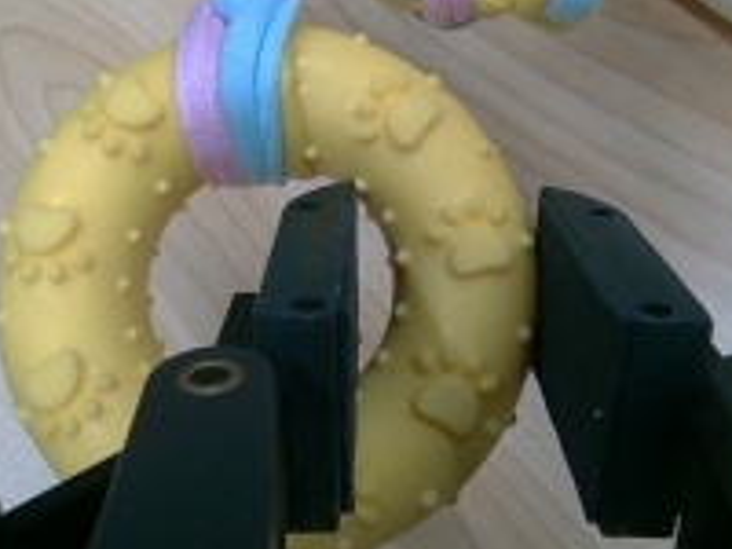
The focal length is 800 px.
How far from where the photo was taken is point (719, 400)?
68mm

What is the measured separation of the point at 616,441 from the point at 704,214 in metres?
0.112

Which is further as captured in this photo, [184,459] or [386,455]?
[386,455]

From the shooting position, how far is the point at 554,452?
0.158 meters

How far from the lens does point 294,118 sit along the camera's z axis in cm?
9.4

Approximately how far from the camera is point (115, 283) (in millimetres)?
94

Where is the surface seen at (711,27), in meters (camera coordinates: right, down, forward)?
(0.083, -0.059, 0.185)

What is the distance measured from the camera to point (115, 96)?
93 millimetres

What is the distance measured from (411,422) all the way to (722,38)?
0.142 m

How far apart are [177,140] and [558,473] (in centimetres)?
10.3

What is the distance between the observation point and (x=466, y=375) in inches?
3.58

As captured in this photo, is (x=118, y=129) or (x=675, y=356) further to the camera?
(x=118, y=129)

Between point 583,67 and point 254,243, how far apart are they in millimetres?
87

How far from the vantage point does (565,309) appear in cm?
8.6

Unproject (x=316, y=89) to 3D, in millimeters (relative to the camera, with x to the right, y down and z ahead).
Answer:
(-6, -22, 93)

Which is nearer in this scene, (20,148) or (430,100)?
(430,100)

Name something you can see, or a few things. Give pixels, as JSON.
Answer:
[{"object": "yellow ring toy", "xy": [159, 265]}]

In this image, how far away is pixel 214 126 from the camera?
0.303ft
